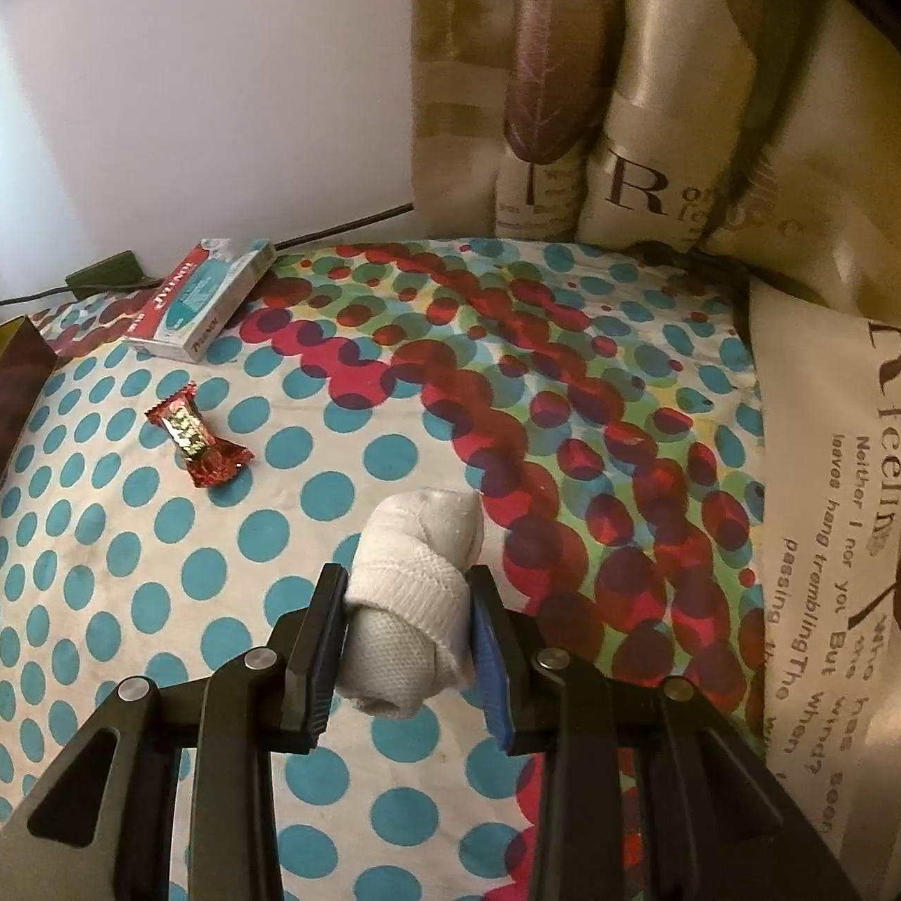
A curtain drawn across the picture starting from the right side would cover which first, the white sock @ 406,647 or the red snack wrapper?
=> The white sock.
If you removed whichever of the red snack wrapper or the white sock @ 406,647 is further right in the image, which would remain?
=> The red snack wrapper.
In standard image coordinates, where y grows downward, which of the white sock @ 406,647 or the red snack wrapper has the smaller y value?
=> The red snack wrapper.
